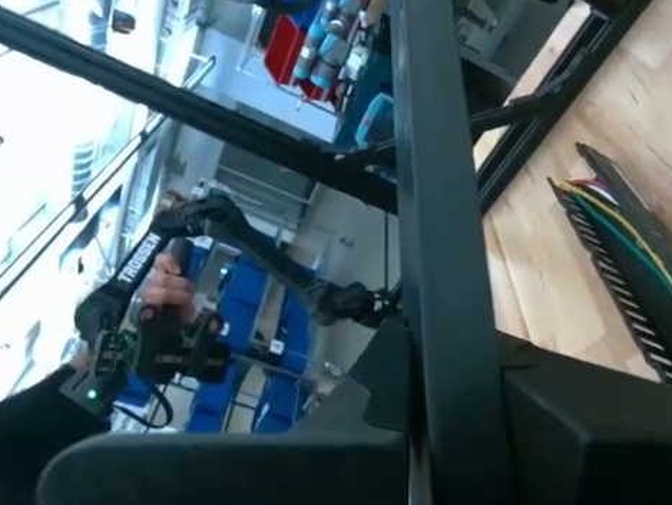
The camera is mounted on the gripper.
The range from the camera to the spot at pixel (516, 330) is 0.51 meters.
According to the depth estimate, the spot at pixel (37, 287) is 4.13 meters from the camera.
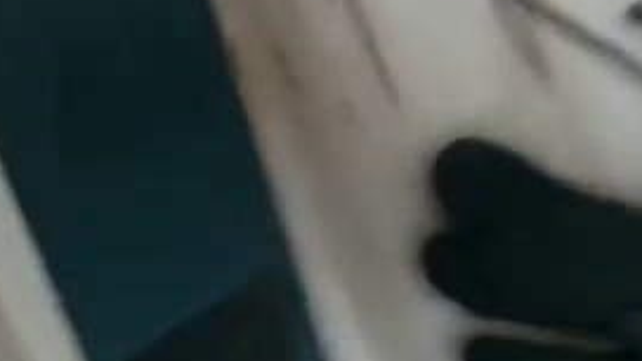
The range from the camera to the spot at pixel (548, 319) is 0.22 meters.
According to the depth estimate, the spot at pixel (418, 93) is 0.21 meters from the camera.
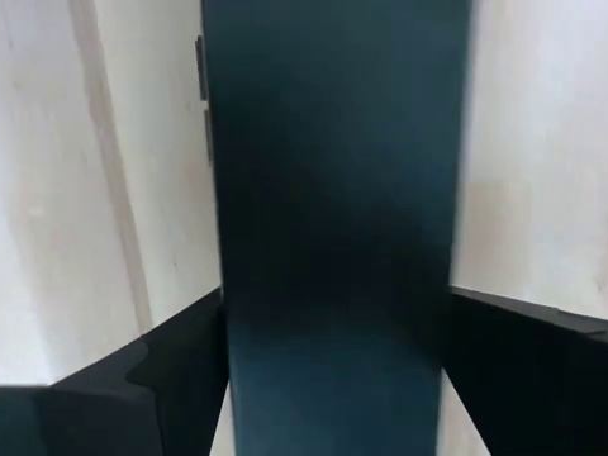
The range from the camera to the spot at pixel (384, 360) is 0.09 meters.
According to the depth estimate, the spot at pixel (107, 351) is 0.15 meters from the camera.
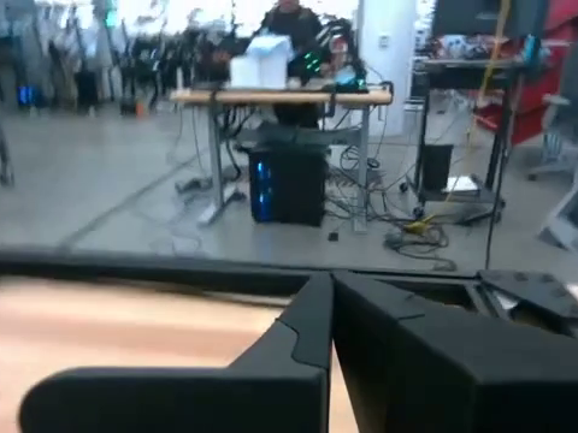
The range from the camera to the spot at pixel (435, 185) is 2.75 meters.
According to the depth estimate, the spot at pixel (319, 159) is 2.38 meters from the camera.
